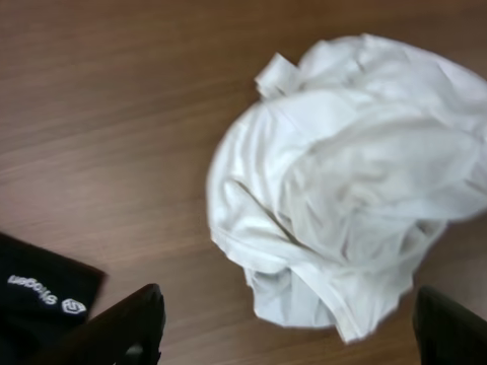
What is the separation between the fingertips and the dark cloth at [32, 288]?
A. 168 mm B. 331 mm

B.

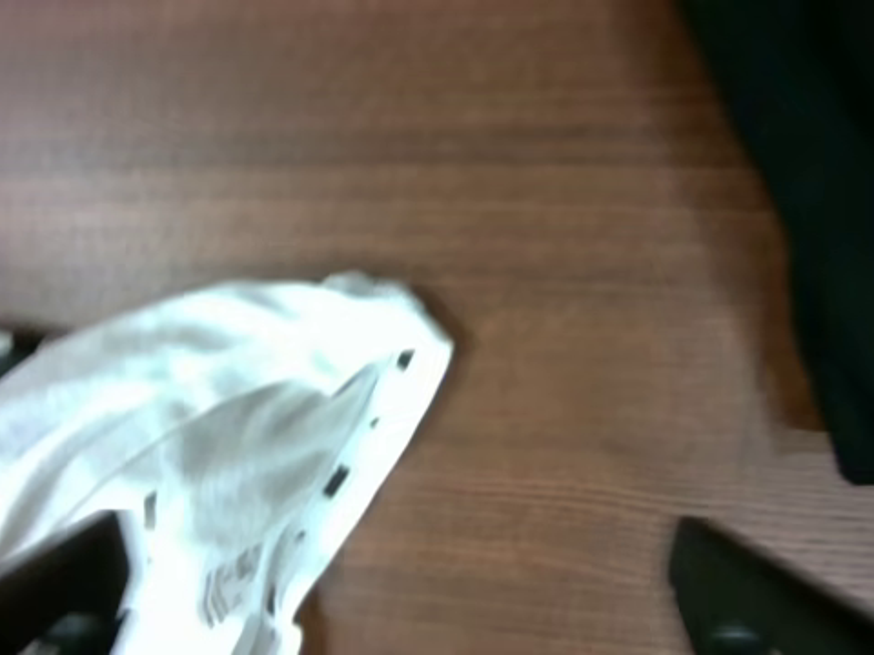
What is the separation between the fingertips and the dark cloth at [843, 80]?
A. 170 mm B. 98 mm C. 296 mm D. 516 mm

A.

